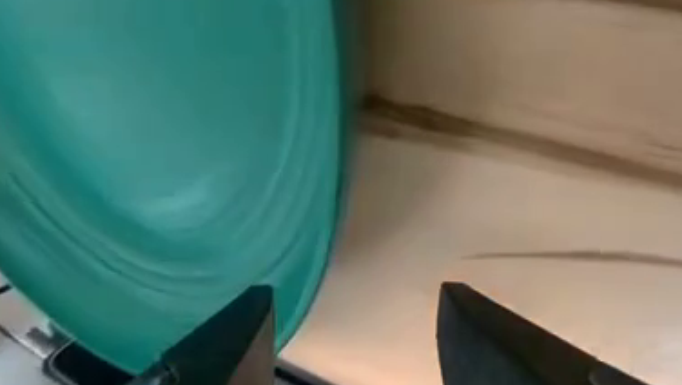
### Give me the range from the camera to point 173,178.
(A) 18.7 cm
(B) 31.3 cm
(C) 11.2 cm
(A) 18.7 cm

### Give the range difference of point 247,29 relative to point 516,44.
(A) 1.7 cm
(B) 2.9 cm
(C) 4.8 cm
(B) 2.9 cm

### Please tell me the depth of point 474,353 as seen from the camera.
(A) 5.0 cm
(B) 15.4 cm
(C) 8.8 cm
(C) 8.8 cm

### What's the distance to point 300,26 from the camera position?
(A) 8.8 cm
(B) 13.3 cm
(B) 13.3 cm

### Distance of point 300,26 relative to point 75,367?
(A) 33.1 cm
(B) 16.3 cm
(B) 16.3 cm

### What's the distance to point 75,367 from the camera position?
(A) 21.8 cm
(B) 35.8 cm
(A) 21.8 cm

